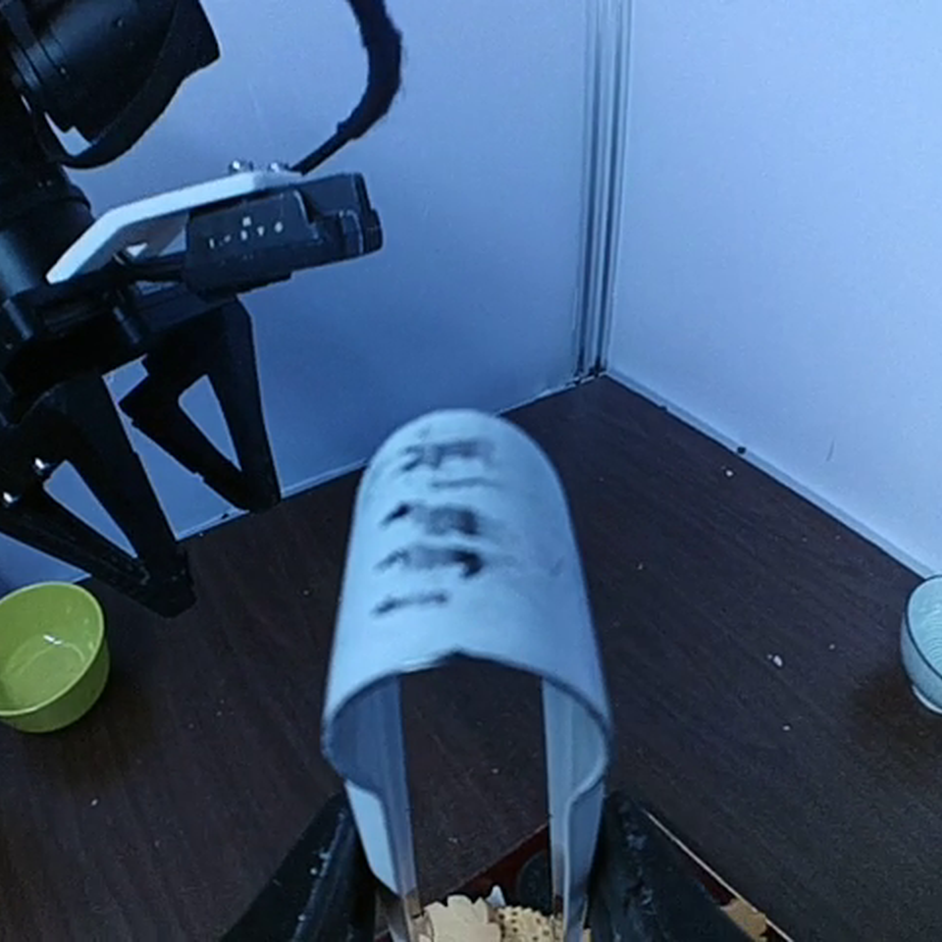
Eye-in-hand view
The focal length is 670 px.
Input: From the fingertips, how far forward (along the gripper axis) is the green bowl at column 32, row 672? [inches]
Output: Approx. 9.0 inches.
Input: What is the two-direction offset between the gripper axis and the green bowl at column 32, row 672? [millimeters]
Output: 310 millimeters to the left and 198 millimeters down.
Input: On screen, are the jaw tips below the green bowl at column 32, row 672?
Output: Yes.
